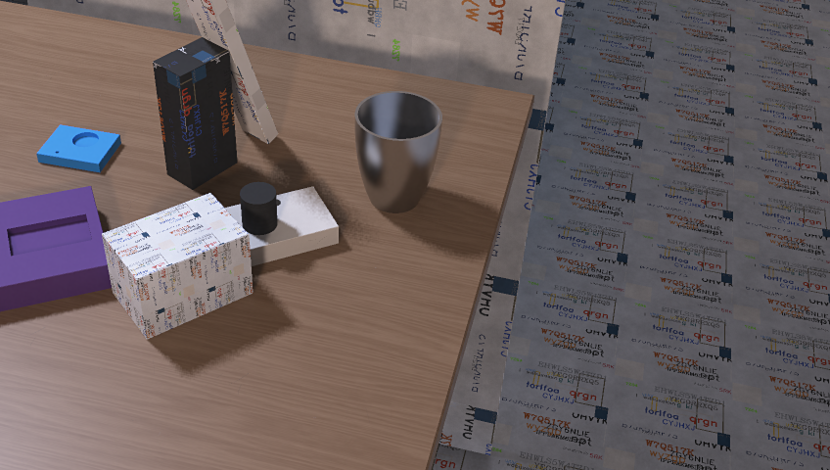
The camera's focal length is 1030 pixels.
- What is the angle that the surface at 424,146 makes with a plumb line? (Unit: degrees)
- 1 degree
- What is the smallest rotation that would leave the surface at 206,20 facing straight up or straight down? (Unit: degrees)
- 72 degrees
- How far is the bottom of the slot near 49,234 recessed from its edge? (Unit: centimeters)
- 0.7cm
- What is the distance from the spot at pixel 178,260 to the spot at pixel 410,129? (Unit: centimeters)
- 31.7cm
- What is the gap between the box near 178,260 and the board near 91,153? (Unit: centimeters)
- 18.5cm
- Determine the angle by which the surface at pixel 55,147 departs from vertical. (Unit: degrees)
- 90 degrees
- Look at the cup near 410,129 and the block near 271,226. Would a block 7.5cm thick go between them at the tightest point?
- no
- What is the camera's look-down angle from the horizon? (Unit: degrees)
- 41 degrees
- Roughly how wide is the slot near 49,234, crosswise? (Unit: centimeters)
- 4.2cm
